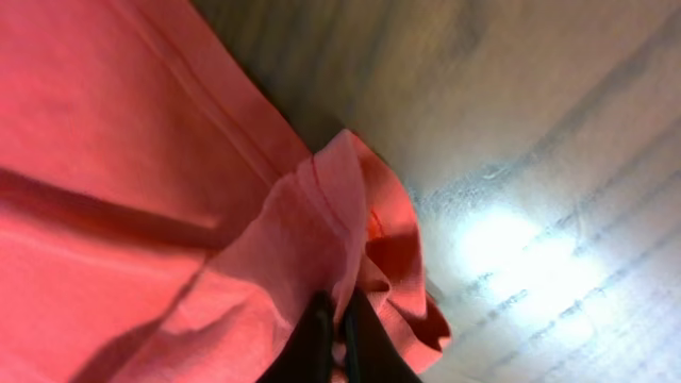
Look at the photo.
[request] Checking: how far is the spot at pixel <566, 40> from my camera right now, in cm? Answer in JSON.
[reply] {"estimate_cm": 9.5}
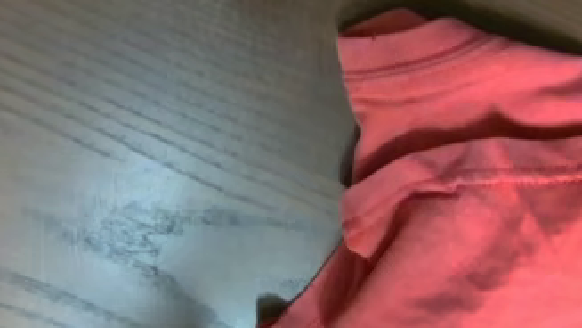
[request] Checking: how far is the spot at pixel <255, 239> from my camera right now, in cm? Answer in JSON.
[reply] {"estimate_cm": 26.6}
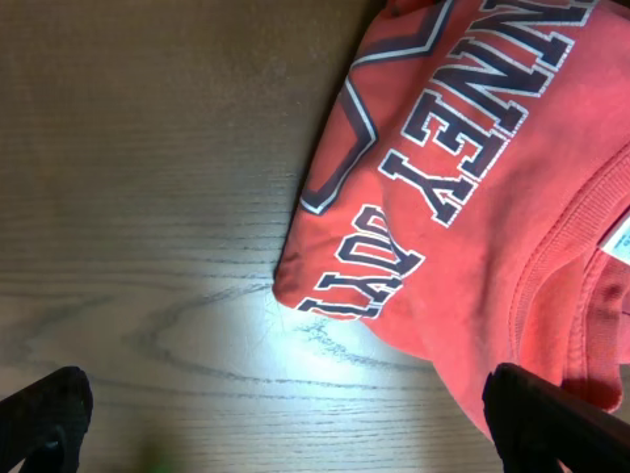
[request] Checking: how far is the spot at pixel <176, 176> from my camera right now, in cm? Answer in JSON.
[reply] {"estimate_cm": 24.4}
